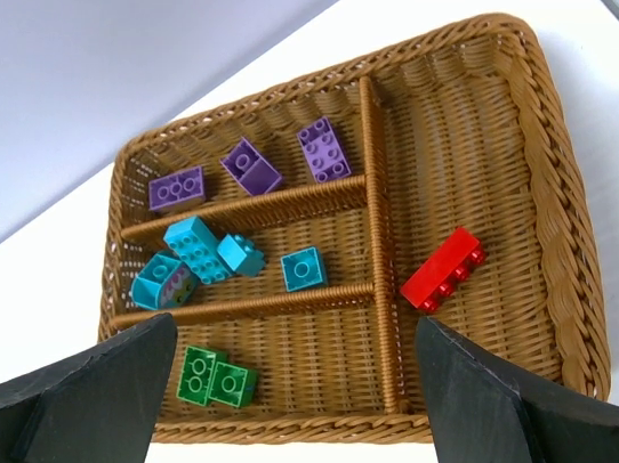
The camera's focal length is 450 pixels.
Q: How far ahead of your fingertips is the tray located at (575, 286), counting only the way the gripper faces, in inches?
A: The tray located at (575, 286): 3.2in.
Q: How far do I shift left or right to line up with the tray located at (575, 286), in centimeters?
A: Maybe 16.2cm to the right.
